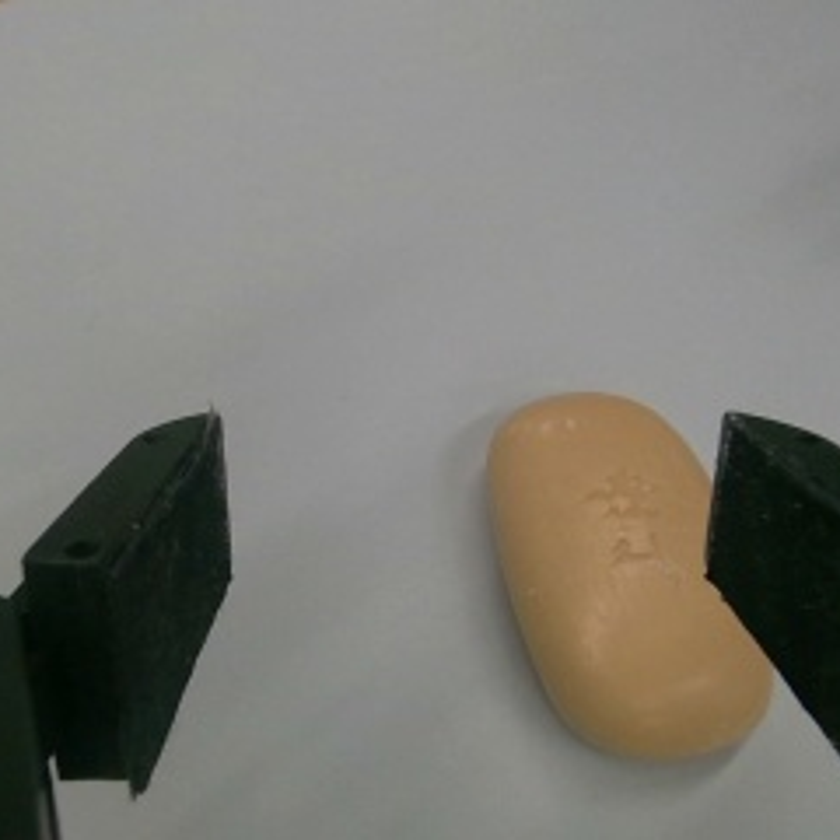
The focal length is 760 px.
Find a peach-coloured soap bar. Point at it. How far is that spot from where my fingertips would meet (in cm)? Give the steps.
Where the fingertips would meet: at (457, 463), depth ~ 11.2 cm
Peach-coloured soap bar: at (649, 659), depth ~ 15.5 cm
Ahead = object depth - fingertip depth = 15.5 - 11.2 = 4.3 cm
Right of the fingertips ~ 4.4 cm
Down from the fingertips ~ 4.3 cm
Straight-line distance = sqrt(ahead**2 + right**2 + down**2) = sqrt(4.3**2 + 4.4**2 + 4.3**2) = 7.5 cm
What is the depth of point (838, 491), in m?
0.077
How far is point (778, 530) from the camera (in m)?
0.084
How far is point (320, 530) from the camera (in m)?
0.192
